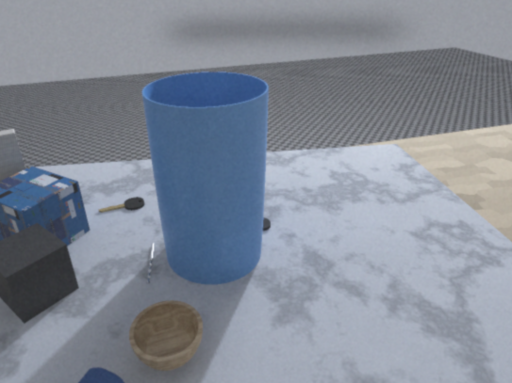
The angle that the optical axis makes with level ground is 31°.
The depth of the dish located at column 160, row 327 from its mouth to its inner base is 0.7 in.
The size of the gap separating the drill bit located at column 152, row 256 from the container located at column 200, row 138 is 0.5 in.
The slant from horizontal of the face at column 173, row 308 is 78°.
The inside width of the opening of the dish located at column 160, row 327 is 1.8 in.
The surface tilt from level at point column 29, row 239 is 0°.
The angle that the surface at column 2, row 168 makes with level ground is 90°.
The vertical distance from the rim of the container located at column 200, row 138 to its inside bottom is 6.1 in.
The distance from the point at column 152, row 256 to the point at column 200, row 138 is 6.0 in.
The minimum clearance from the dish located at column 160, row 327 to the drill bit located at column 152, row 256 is 1.8 in.
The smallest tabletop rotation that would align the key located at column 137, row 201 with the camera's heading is 66°.
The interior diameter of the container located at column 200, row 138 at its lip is 3.7 in.
